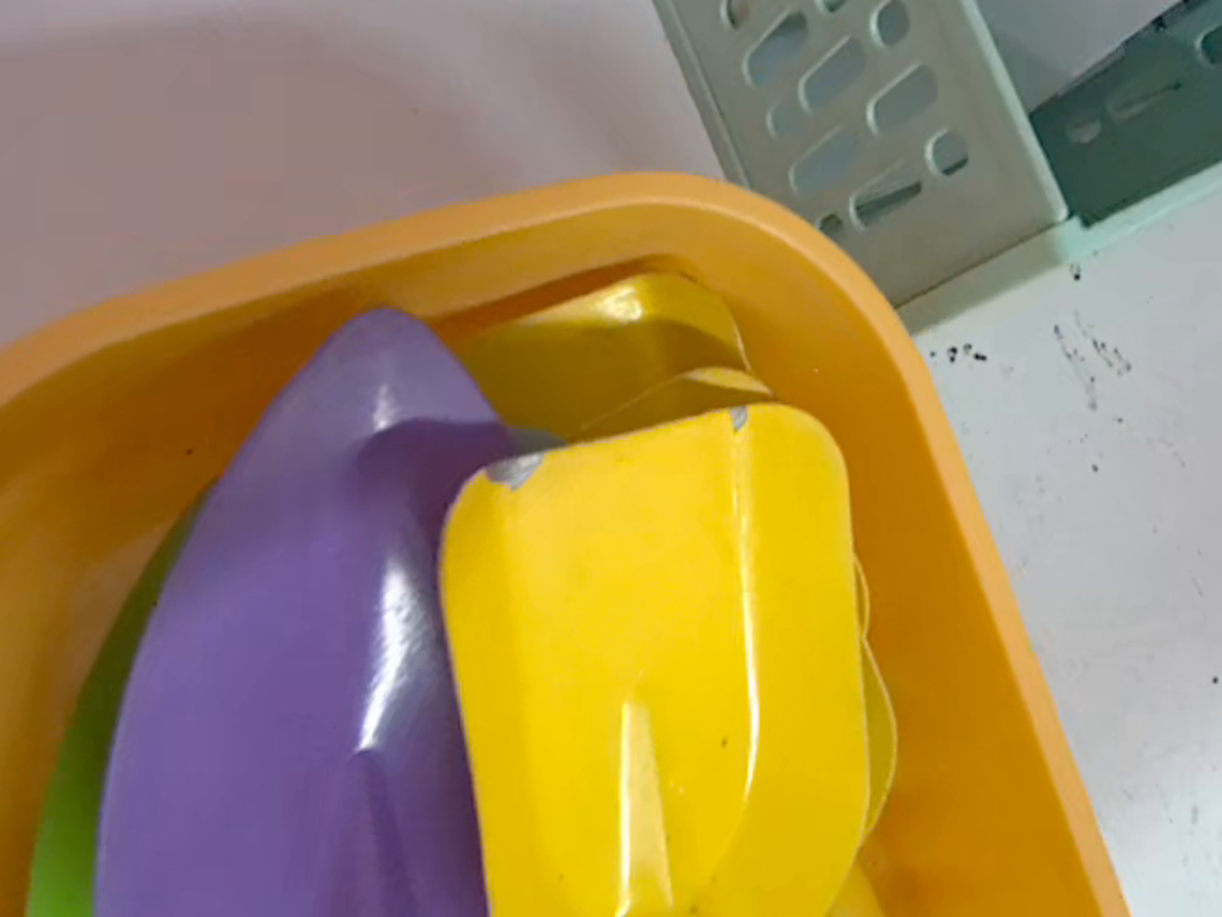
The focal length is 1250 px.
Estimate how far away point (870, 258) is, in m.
0.249
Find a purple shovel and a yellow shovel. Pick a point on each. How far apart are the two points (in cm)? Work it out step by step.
Purple shovel: pixel (306, 696), depth ≈ 17.1 cm
Yellow shovel: pixel (654, 696), depth ≈ 18.6 cm
Gap across the image ≈ 4.7 cm
Depth gap = 18.6 − 17.1 = 1.5 cm
Distance = √(gap across the image² + depth gap²) = √(4.7² + 1.5²) = 4.9 cm
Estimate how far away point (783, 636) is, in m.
0.198
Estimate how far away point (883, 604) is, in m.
0.229
